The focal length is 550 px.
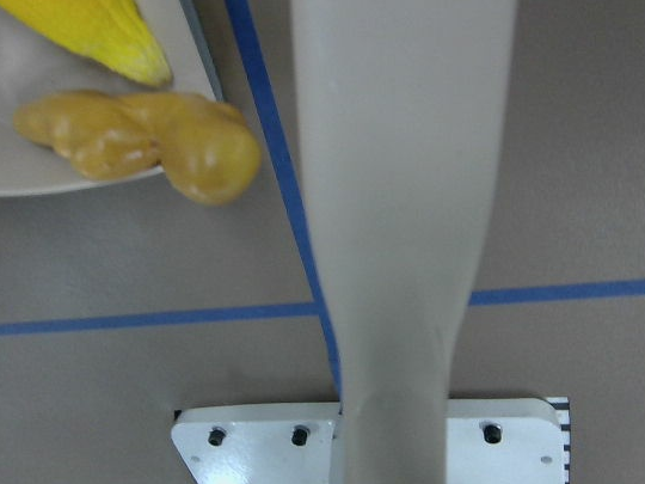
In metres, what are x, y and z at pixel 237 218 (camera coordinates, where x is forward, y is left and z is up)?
(0.293, 0.045, 0.013)

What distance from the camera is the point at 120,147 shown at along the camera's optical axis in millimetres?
226

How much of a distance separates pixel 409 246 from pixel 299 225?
147 mm

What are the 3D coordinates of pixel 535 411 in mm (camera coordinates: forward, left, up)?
(322, -124, -99)

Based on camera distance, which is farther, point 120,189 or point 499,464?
point 499,464

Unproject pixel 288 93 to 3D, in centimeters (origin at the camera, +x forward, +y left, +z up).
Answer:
(24.8, 1.5, 6.7)

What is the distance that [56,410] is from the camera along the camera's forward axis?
16.71 inches

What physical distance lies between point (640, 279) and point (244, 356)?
230mm

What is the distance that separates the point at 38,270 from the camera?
34.3cm

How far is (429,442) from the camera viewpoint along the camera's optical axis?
0.13 metres

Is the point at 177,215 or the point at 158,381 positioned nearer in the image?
the point at 177,215

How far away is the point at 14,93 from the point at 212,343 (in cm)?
17.7

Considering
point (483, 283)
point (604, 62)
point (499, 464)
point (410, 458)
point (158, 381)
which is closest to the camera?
point (410, 458)

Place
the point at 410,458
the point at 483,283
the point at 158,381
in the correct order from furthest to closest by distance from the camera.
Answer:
the point at 158,381 > the point at 483,283 > the point at 410,458

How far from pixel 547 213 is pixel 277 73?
141mm

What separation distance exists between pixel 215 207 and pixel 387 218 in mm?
164

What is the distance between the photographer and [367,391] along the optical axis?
0.14 metres

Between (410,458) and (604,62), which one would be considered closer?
(410,458)

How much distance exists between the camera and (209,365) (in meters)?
0.36

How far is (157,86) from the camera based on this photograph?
24.7 centimetres

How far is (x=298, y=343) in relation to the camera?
33.8cm

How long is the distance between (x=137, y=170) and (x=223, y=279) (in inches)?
3.98

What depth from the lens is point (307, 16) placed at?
0.14 meters
